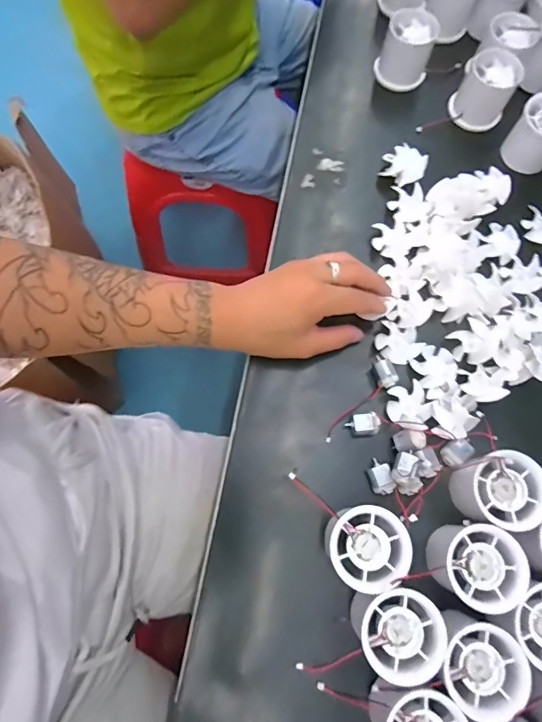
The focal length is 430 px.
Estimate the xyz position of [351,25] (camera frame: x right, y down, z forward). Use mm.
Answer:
(94, -394, 508)

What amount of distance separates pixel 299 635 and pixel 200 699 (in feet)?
0.28

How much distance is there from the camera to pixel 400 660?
0.30 m

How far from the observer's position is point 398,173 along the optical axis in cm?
43.4

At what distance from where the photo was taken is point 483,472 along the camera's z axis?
32.9 cm

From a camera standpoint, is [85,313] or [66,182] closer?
[85,313]

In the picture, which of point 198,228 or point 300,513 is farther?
point 198,228

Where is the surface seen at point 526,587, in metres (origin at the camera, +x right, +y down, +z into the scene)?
(0.178, 0.158, 0.301)

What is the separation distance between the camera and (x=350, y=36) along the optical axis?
1.659 feet

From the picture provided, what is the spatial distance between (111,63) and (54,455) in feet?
1.72

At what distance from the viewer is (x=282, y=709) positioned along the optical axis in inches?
12.59

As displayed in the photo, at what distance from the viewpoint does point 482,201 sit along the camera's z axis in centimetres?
42.0

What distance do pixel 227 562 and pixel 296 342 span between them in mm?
187

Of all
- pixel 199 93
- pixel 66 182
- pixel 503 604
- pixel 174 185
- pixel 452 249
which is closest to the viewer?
pixel 503 604

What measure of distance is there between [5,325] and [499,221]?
0.45 meters

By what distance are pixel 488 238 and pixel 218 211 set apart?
0.85 m

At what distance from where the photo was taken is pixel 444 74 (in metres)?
0.49

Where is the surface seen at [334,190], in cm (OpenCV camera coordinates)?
(6.6, -17.8, 45.0)

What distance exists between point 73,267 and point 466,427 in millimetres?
341

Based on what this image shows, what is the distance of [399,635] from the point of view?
0.30 metres

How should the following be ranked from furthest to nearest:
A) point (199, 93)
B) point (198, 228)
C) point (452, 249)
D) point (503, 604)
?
point (198, 228) → point (199, 93) → point (452, 249) → point (503, 604)

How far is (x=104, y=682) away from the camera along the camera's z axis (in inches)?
16.61

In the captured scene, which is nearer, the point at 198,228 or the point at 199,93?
the point at 199,93
